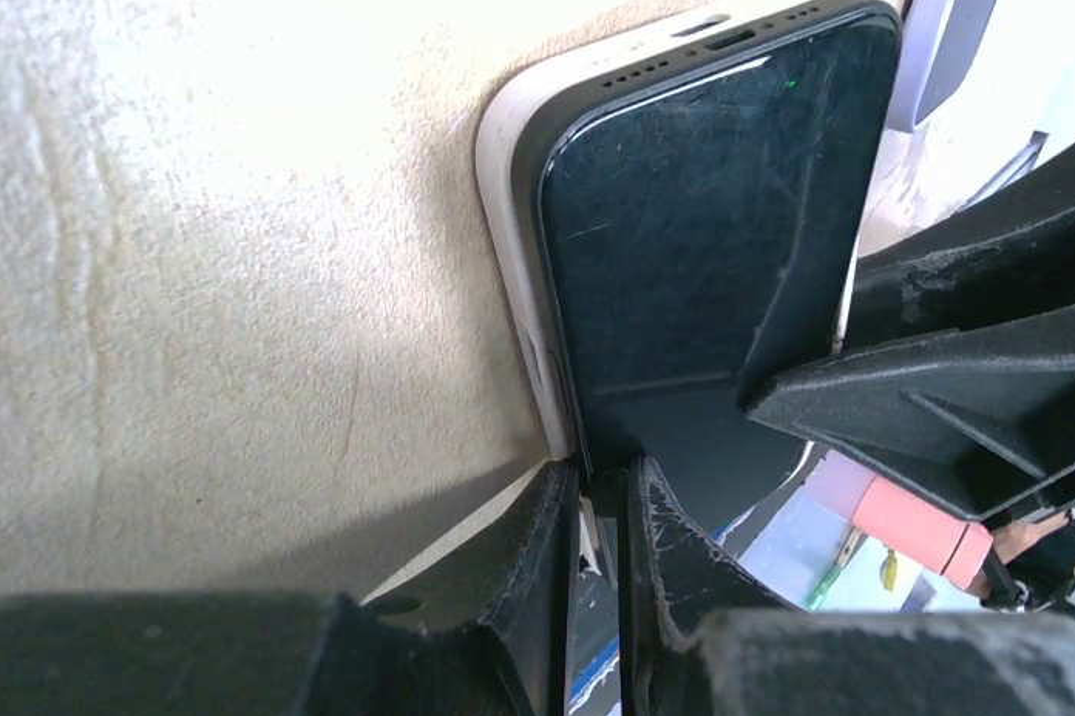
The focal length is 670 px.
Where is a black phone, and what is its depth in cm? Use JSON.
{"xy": [694, 161], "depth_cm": 10.3}
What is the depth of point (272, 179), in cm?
7.7
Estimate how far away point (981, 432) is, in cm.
16.2
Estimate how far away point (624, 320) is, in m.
0.116
